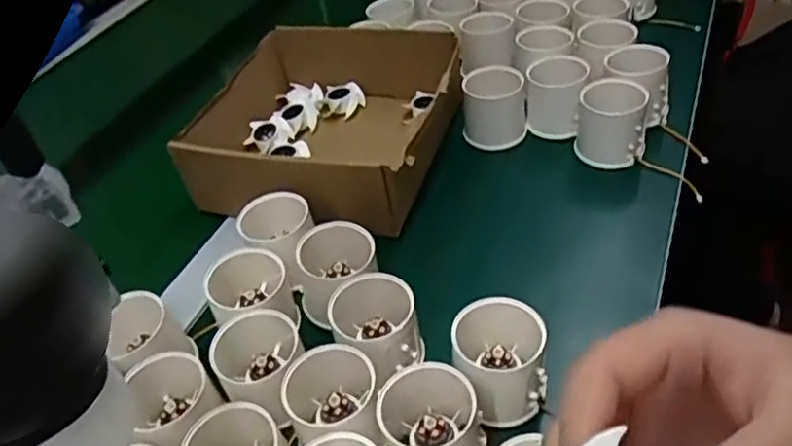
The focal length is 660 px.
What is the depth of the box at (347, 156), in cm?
57.1
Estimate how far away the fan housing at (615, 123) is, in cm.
53.5
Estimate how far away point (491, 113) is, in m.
0.551
